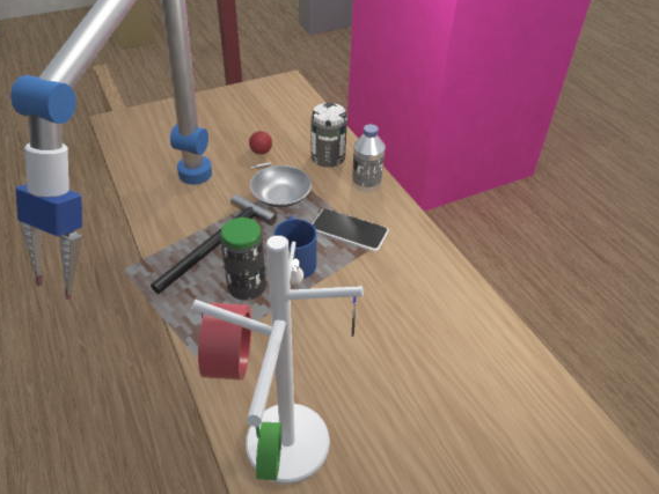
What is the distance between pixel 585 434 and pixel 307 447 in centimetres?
44.0

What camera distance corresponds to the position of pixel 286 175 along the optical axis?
4.505ft

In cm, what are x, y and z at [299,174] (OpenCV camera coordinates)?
(-6.9, -16.6, 136.3)

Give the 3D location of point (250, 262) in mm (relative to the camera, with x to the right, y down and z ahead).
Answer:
(-139, 26, 1056)

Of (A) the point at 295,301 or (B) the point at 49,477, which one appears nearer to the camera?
(A) the point at 295,301

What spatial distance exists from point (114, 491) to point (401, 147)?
1.556m

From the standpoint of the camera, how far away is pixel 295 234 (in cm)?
119.2

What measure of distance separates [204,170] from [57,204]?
19.21 inches

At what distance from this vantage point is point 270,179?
1.367 m

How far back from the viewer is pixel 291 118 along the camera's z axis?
1569 millimetres

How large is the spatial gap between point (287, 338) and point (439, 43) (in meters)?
1.492

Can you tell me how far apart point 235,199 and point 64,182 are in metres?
0.436

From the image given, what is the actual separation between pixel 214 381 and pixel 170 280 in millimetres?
234

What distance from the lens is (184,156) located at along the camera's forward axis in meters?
1.332

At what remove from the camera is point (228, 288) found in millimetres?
1126

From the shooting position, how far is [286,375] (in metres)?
0.778

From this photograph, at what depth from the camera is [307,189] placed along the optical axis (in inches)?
52.44

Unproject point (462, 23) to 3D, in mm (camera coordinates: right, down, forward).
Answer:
(415, -697, 1860)

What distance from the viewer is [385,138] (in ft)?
8.123
